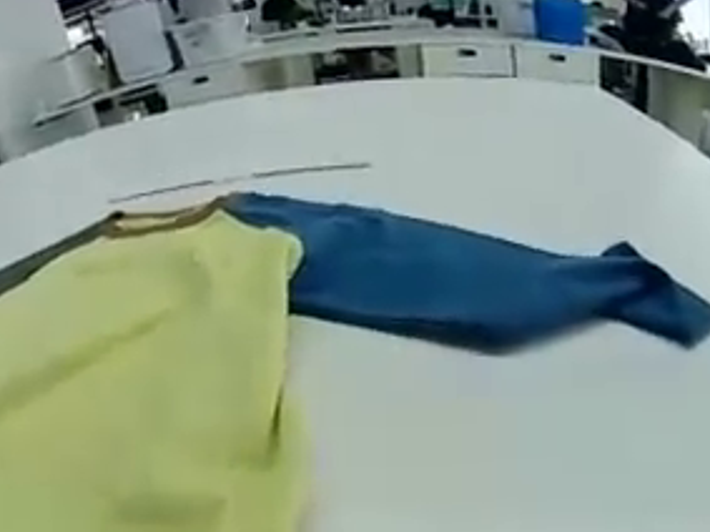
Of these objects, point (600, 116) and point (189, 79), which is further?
point (189, 79)

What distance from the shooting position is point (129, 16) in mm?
2156

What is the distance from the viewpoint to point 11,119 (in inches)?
91.90

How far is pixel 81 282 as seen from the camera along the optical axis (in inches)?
14.34

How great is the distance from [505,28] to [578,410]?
2.968m

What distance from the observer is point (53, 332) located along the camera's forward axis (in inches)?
11.98

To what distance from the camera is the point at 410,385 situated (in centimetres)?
23.4

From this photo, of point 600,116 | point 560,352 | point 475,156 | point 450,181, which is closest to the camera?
point 560,352

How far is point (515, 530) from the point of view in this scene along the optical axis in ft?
0.532

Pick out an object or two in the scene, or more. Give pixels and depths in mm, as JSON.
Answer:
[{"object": "thin pale strip", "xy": [242, 179], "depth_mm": 548}, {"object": "blue sleeve", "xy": [492, 284], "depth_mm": 297}]

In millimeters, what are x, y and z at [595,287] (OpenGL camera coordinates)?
(138, -3, -285)

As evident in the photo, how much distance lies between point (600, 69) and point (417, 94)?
181.0 centimetres

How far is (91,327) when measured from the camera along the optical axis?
0.988 feet

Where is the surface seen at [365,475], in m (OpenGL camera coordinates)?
(0.005, -0.078, -0.189)

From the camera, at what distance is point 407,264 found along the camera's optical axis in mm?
326

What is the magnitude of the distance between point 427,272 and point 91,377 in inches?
7.92

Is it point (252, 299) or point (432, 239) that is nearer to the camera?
point (252, 299)

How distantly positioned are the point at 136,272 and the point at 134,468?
7.97 inches
